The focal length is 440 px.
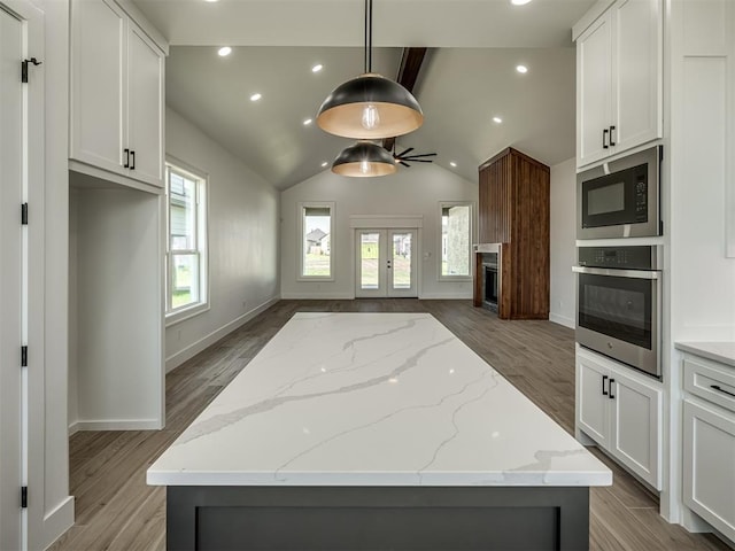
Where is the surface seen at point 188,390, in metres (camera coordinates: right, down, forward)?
(-1.59, 1.02, 3.93)

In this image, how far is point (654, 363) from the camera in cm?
208

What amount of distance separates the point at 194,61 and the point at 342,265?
759 centimetres

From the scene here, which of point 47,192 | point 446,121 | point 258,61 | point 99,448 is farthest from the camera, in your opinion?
point 446,121

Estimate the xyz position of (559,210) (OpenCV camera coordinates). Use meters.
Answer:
(3.15, -1.06, 7.25)

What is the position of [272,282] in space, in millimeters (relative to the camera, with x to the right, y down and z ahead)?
(-2170, 171, 10125)

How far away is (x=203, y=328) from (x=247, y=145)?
2.78m

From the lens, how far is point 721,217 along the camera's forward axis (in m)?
2.01

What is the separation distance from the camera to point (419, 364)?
5.06ft

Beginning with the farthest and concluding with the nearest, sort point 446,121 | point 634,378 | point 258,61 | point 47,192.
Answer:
point 446,121 > point 258,61 > point 634,378 > point 47,192

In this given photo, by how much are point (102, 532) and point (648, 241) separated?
2.85 meters

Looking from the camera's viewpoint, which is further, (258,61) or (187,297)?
(187,297)

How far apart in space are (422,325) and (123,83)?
7.14 feet

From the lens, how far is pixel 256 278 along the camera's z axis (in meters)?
8.38

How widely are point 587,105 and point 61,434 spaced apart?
3.27 m

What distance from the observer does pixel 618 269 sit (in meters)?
2.36

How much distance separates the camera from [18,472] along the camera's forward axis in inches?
67.4

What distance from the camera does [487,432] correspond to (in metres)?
0.97

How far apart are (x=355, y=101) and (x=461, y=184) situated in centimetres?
1006

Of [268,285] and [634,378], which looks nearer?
[634,378]

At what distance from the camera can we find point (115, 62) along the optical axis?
8.05ft

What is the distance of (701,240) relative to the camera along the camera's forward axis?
200 centimetres
